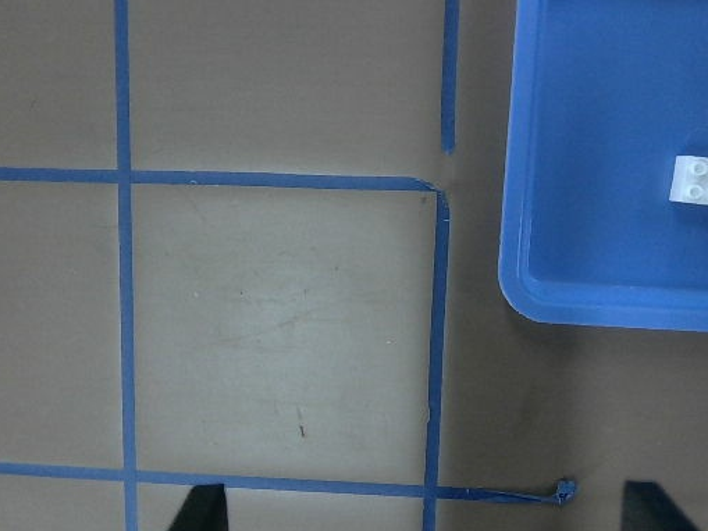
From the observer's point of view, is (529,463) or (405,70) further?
(529,463)

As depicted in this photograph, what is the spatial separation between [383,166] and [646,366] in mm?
248

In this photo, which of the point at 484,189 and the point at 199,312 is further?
the point at 199,312

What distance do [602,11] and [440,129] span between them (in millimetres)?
139

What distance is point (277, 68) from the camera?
0.473 metres

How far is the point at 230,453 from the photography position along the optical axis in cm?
52.1

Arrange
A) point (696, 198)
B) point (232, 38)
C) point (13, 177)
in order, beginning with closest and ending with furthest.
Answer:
point (696, 198), point (232, 38), point (13, 177)

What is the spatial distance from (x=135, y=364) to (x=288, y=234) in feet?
0.533

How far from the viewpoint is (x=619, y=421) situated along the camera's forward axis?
48.5 cm

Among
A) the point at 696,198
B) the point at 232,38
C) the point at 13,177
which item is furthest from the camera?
the point at 13,177

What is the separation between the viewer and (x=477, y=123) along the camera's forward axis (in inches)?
18.24

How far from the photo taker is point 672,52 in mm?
442

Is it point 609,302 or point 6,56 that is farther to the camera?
point 6,56

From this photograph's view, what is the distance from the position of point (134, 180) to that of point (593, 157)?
1.123 feet

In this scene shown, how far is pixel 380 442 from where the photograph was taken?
0.507m

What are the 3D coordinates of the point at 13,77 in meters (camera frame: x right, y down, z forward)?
(-0.257, -0.143, 0.493)

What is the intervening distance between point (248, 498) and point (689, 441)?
1.139ft

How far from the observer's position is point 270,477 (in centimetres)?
52.1

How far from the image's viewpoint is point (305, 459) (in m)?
0.515

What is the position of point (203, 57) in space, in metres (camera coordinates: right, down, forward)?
(-0.111, -0.154, 0.477)

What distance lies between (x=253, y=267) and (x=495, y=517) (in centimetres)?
27.3

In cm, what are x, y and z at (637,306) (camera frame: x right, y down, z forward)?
(19.9, 2.9, 44.4)

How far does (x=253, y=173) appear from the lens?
486mm
